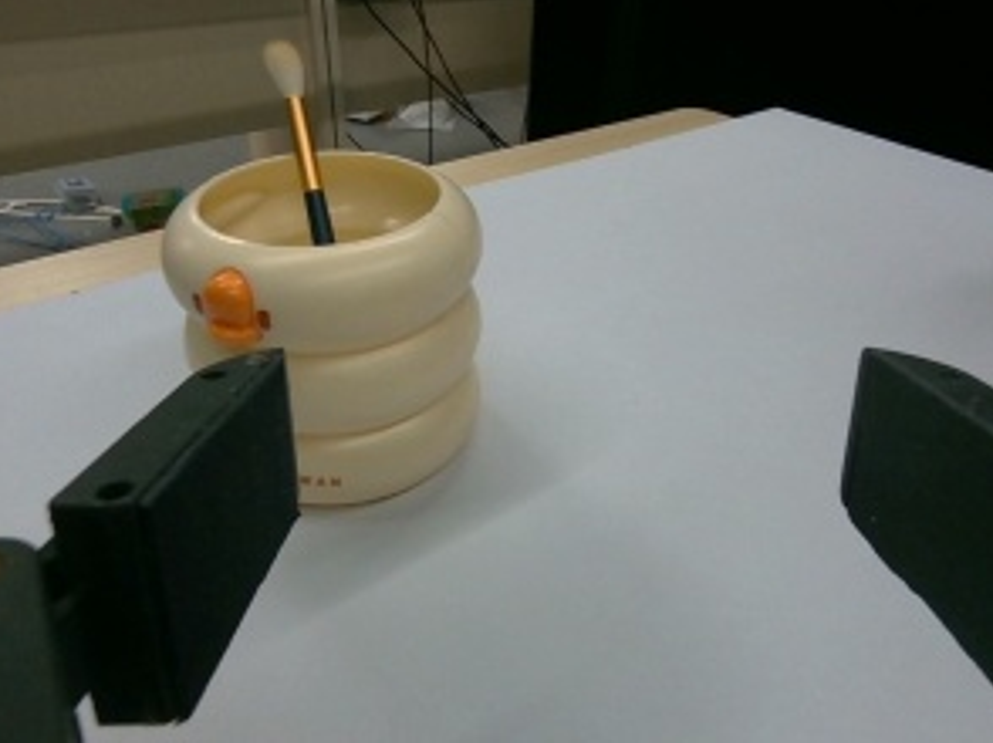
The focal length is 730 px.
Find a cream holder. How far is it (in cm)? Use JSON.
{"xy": [363, 302], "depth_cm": 20.6}
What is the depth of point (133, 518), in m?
0.063
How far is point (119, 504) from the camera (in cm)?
6.2
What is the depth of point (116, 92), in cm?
139.7
